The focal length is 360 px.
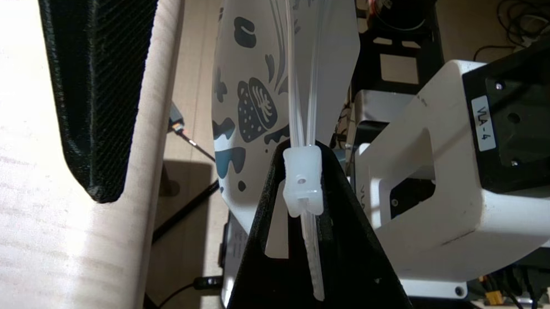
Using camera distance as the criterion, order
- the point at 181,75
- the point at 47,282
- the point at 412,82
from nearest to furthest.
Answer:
1. the point at 47,282
2. the point at 412,82
3. the point at 181,75

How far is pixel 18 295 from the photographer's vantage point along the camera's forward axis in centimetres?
20.2

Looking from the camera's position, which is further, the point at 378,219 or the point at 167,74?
the point at 378,219

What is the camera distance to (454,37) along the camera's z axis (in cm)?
144.1

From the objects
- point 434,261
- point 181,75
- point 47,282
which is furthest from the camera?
point 181,75

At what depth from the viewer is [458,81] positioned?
0.272m

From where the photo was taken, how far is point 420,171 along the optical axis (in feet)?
1.380

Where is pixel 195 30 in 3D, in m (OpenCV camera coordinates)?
(-0.271, -0.417, 1.222)

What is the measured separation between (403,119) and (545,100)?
0.417 ft

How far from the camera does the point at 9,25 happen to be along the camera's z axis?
269 millimetres

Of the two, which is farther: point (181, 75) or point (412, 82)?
point (181, 75)

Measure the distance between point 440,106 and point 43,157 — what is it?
0.296 m

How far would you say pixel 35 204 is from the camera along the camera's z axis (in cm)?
22.3

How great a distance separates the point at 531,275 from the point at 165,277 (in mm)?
781

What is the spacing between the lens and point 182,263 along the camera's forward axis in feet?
3.071

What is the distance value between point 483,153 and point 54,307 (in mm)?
283

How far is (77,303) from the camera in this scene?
8.21 inches

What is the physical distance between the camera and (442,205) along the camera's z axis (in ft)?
0.905

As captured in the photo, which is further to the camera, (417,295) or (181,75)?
(181,75)

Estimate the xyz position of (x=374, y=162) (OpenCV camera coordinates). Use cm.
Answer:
(11.9, 1.0, 43.1)

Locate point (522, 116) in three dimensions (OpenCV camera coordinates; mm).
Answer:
(164, -25, 239)

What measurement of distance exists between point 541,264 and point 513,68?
0.311m

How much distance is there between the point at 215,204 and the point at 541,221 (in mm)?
860
